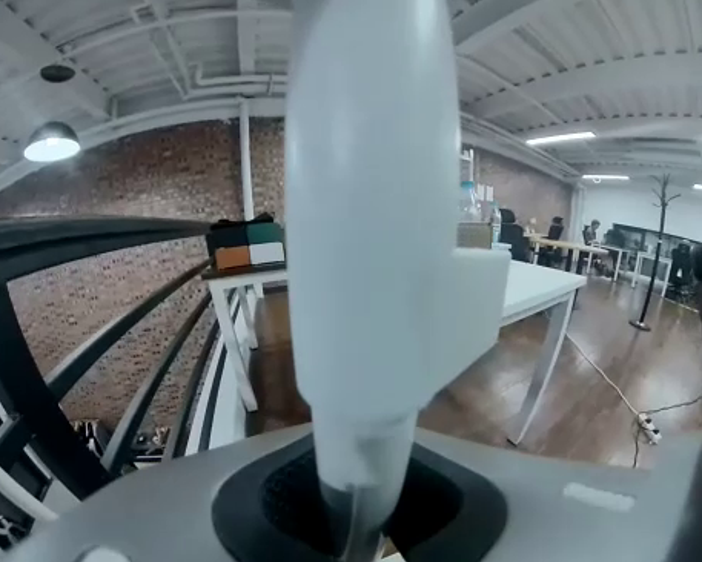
farther from camera: point <209, 117> or point <467, 154>?
Answer: point <467, 154>
For my depth test, please say which of point <248, 346> and point <135, 370> is the farther object.
Answer: point <135, 370>
Could you estimate how far point <145, 203> is from the camera in centimeters? Digits only.
Answer: 204
How far back is point <533, 191> relative to point <268, 277>, as seen by the camera in centimeters? Digits only.
Answer: 303
Tell me how far it is between point <145, 203> and point <248, 346>. I need it in centimeters. Digits only.
Answer: 209
What's the length of the vector from point <209, 117> to point <467, 154> in centimeters? Digits only.
Answer: 363
